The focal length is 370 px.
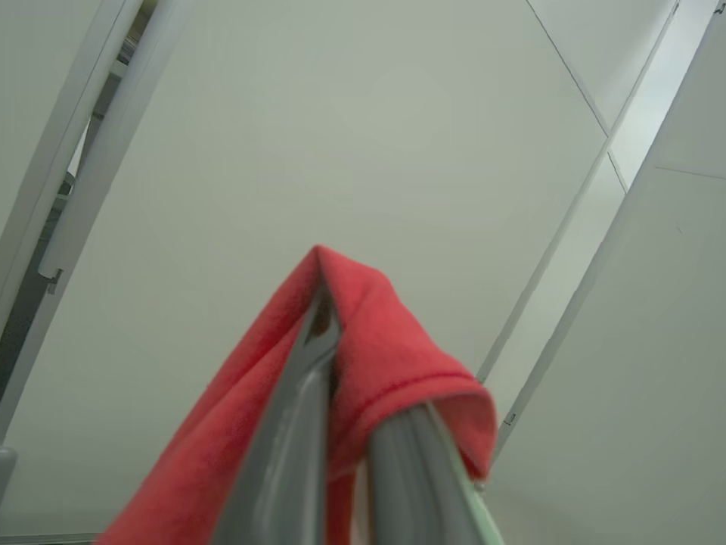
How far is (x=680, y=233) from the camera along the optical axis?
0.865 metres

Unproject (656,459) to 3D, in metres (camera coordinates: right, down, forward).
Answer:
(0.646, 0.410, 0.807)

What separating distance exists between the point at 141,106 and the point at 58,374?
0.361 metres

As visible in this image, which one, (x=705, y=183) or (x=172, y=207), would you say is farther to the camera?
(x=705, y=183)

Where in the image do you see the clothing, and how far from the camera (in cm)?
(392, 340), 7.9 cm

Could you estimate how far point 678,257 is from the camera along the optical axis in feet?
2.816

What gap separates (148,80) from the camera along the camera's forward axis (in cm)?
41.4

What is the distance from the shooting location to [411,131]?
2.233ft

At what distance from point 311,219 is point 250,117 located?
18.5 cm

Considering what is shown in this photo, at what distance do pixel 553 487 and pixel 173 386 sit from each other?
84.1cm

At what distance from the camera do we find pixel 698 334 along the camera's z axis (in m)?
0.811

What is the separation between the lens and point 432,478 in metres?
0.055

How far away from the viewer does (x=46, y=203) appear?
0.395 m

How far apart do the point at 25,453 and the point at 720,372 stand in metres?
1.250

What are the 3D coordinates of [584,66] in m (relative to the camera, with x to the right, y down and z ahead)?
(0.547, -0.507, 0.905)

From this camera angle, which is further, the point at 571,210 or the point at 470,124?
the point at 571,210

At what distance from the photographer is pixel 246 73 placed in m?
0.477

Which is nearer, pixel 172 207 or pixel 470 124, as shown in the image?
pixel 172 207
